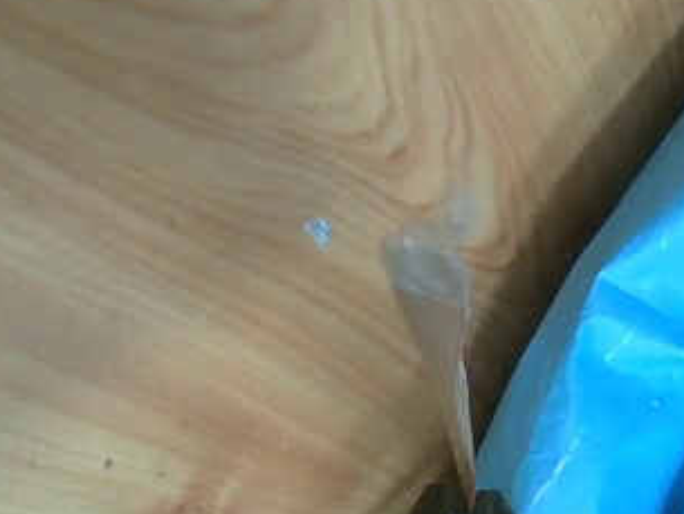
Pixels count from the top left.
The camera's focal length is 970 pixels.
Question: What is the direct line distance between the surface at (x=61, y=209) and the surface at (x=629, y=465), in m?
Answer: 0.144 m

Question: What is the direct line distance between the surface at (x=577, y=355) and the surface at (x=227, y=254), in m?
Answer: 0.080 m

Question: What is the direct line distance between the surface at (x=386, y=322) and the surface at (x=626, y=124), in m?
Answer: 0.075 m

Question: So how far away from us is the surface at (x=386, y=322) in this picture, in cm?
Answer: 22.0 cm

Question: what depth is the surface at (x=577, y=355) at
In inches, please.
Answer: 8.2 in

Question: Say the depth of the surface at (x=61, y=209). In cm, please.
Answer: 15.9 cm

